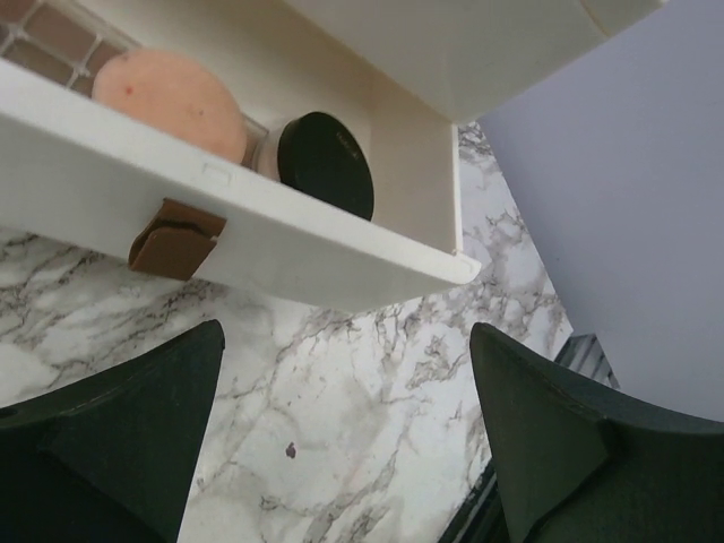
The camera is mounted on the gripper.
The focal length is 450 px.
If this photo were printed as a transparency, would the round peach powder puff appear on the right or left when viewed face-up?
Left
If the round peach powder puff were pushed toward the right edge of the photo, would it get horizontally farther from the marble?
No
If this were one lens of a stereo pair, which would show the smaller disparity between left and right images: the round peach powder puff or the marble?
The marble
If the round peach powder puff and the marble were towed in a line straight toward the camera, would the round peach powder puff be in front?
Yes
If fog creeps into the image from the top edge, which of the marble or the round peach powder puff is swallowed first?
The round peach powder puff
